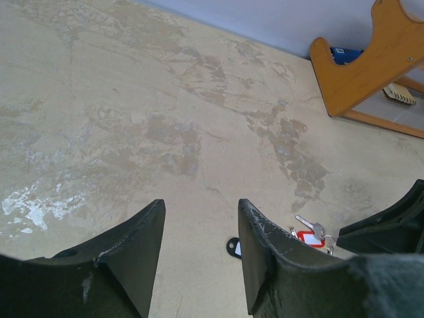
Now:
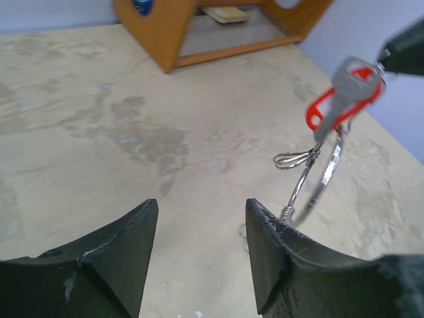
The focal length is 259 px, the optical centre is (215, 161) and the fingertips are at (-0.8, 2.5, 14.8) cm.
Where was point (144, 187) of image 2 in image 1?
[281, 195]
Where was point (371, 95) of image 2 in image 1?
out of view
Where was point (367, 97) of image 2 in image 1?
out of view
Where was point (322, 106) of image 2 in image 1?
out of view
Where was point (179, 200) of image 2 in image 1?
[302, 223]
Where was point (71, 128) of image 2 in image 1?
[250, 121]
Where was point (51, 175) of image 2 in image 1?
[226, 147]
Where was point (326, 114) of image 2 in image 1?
out of view
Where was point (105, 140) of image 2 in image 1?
[268, 143]
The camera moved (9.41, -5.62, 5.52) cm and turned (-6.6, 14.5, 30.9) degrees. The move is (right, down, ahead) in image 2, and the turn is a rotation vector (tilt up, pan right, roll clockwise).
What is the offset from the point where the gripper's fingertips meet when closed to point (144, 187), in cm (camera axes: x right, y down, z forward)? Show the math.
Same point in image 1: (281, 195)
Lens distortion: small
Without the rotation = (281, 195) rotated by (6.6, -14.5, -30.9) degrees = (217, 145)
Shift in x = 217 - 144 = 73 px
Pixels from centre = 217 - 215 = 2 px
Depth = (focal length * move right - pixels from centre * move ahead) / shift = (259 * 9.41 - 2 * 5.52) / 73 = (2437.19 - 11.04) / 73 = 2426.15 / 73 = 33.2 cm
Right of the camera = (x - centre x) * depth / focal length = (144 - 215) * 33.2 / 259 = -9.1 cm
Down from the camera = (y - centre y) * depth / focal length = (187 - 161) * 33.2 / 259 = 3.3 cm
From the fingertips = (right, down, depth) - fingertips = (-9.1, 3.3, 33.2) - (-0.8, 2.5, 14.8) = (-8.3, 0.8, 18.4) cm
Between the fingers? no
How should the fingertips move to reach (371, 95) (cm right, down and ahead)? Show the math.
Same point in image 1: out of view, so can't triangulate
Depth ~ 14.2 cm
Right of the camera ~ 8.7 cm
Down from the camera ~ -3.7 cm
From the fingertips = (right, down, depth) - fingertips = (8.7, -3.7, 14.2) - (-0.8, 2.5, 14.8) = (9.5, -6.2, -0.6) cm
Between the fingers? no
